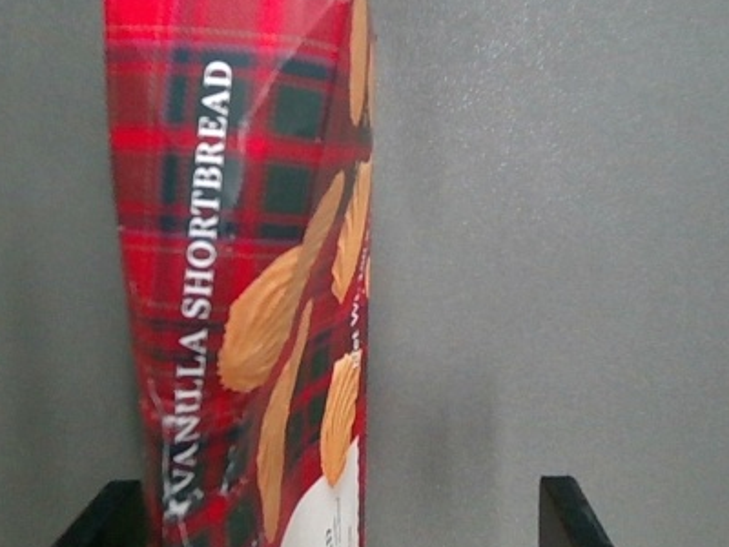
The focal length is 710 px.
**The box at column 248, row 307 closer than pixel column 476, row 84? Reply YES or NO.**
YES

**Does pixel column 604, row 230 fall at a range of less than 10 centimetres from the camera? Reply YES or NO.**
NO

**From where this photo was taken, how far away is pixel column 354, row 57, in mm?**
approx. 134 millimetres

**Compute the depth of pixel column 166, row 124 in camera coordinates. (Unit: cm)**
approx. 11.1 centimetres

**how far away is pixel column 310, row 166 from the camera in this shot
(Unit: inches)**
approx. 4.7 inches

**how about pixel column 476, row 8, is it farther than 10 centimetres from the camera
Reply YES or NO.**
YES

